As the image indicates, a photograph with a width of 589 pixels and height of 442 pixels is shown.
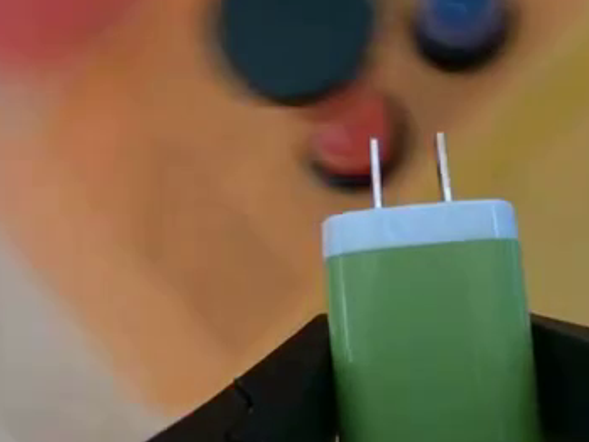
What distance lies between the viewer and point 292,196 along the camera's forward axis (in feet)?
0.79

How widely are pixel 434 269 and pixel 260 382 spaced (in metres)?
0.03

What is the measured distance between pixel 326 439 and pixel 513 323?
0.04 metres

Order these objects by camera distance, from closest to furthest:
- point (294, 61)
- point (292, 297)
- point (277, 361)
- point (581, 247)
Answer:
point (277, 361), point (294, 61), point (581, 247), point (292, 297)

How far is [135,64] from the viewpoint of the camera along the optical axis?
27.5cm

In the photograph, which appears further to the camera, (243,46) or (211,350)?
(211,350)

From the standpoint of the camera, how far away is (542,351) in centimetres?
8.2

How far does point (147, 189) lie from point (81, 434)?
10.9cm

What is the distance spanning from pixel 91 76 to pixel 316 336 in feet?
0.75

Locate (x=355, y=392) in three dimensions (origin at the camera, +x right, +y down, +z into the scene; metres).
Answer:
(0.009, 0.026, 0.083)

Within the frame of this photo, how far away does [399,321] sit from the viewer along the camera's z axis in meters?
0.08

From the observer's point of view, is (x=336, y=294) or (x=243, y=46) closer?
(x=336, y=294)

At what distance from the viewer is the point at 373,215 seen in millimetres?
86

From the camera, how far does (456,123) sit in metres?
0.22

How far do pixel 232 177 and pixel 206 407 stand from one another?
7.30 inches

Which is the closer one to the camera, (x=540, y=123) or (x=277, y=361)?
(x=277, y=361)

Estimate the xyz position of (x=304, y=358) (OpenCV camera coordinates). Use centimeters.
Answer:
(0.2, 2.1, 8.3)

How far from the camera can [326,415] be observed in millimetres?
85

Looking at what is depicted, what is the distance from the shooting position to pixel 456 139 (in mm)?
223

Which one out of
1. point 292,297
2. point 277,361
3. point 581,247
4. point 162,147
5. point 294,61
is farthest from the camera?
point 162,147

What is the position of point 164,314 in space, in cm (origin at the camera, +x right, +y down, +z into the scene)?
(-5.5, 4.1, 24.6)

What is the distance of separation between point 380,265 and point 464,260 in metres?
0.01

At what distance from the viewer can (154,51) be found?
0.27m
